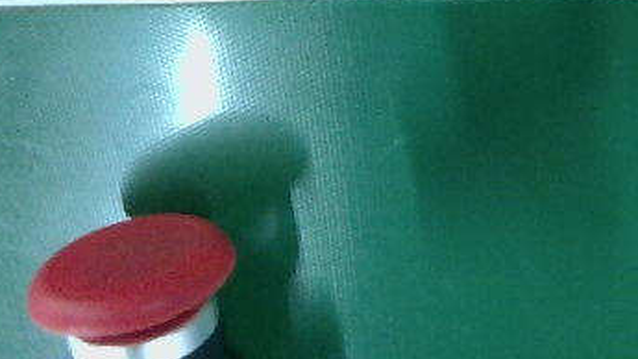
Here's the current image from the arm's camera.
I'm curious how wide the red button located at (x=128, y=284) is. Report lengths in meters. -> roughly 0.025 m
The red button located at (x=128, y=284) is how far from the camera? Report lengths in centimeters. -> Somewhere near 16.7 cm.
